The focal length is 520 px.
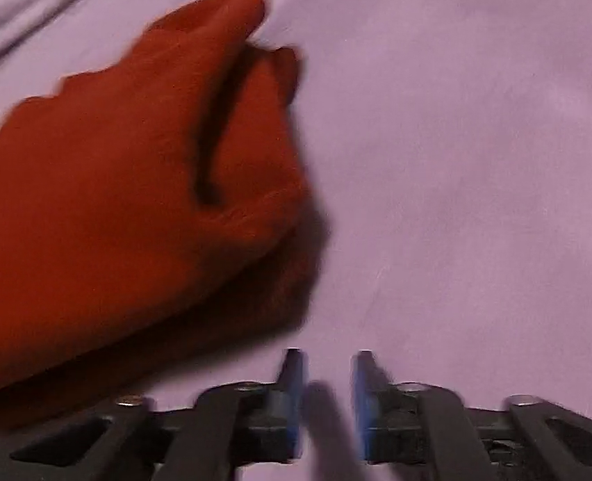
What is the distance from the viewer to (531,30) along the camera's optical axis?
21.7cm

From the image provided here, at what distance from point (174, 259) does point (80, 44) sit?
48.3 centimetres

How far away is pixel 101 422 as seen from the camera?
83mm

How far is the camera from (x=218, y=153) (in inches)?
8.62

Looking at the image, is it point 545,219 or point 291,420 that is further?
point 545,219

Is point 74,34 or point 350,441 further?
point 74,34

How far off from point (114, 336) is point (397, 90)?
0.173 metres

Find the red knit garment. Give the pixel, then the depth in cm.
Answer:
(111, 215), 20.8 cm

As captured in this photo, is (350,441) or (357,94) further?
(357,94)

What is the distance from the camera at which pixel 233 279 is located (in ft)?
0.677

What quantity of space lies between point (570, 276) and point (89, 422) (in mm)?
145

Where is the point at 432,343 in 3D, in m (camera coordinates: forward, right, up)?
(0.168, 0.046, -0.035)

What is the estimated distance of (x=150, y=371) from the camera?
0.725 ft

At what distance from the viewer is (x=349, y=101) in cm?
25.4

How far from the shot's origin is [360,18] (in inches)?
11.42

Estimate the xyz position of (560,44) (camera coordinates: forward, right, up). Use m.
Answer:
(0.203, 0.121, 0.091)

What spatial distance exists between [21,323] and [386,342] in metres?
0.158

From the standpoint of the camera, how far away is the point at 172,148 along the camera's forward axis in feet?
0.655
